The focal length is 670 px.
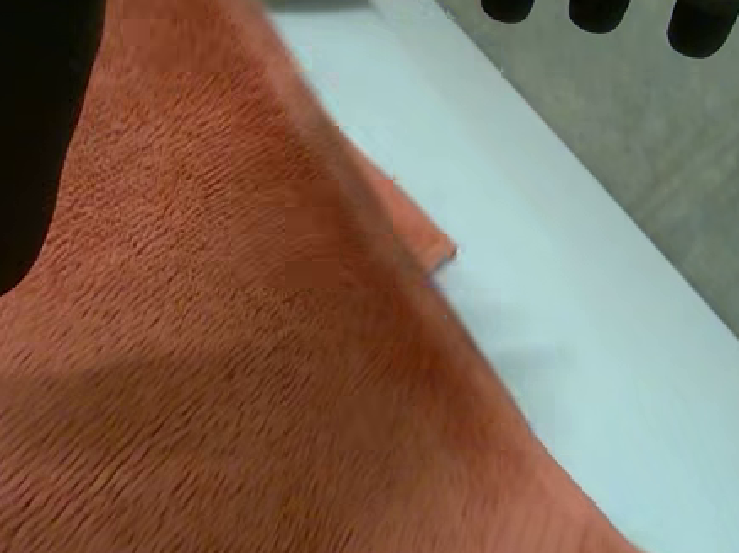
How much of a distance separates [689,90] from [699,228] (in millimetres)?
112

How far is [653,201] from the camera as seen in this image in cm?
54.7

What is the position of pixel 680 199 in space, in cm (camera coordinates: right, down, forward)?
(25.3, -6.3, 53.1)

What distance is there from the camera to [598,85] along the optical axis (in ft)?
1.888

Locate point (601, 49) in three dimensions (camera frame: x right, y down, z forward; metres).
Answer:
(0.203, -0.199, 0.569)

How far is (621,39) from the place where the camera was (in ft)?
1.825

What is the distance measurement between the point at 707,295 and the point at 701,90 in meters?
0.164

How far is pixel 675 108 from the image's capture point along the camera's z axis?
0.530 metres

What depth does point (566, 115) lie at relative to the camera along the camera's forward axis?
59.9 centimetres

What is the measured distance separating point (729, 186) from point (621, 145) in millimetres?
97

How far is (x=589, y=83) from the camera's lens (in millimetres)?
580

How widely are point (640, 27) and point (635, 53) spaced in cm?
2.1

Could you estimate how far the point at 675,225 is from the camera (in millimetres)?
533

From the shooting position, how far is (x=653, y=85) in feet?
1.775
